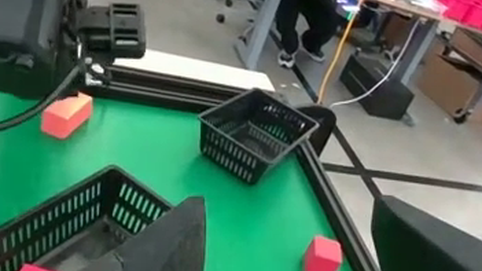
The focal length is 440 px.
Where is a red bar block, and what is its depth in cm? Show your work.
Pixel: (66, 114)
Endpoints: (46, 132), (87, 96)
Size in pixels = sqrt((87 - 46)^2 + (132 - 96)^2) = 55 px
Real size ≈ 6.5 cm
Distance = focal length * real size / size in pixels = 440 * 6.5 / 55 = 52.0 cm
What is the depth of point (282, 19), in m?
3.049
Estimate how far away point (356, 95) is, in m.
3.205
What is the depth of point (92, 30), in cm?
40.7
